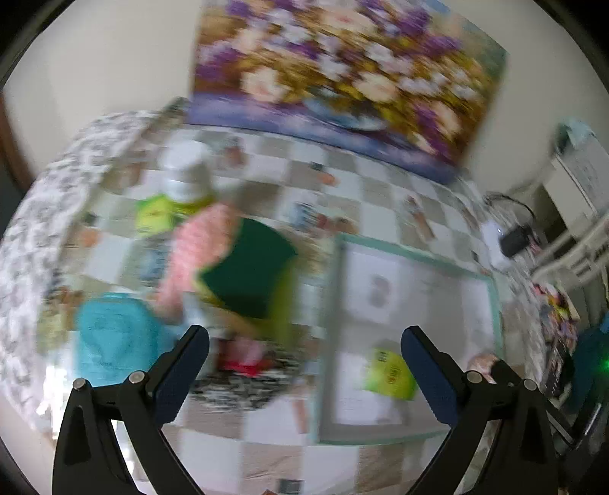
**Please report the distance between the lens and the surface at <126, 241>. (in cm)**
The surface at <126, 241> sits 24.4 cm from the camera.

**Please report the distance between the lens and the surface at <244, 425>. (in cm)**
The surface at <244, 425> sits 18.3 cm from the camera.

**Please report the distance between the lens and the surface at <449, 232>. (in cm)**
The surface at <449, 232> sits 37.1 cm from the camera.

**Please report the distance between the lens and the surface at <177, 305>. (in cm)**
The surface at <177, 305> sits 20.8 cm from the camera.

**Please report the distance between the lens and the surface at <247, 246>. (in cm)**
The surface at <247, 246> sits 22.9 cm from the camera.

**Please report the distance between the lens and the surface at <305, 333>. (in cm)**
The surface at <305, 333> sits 24.3 cm from the camera.

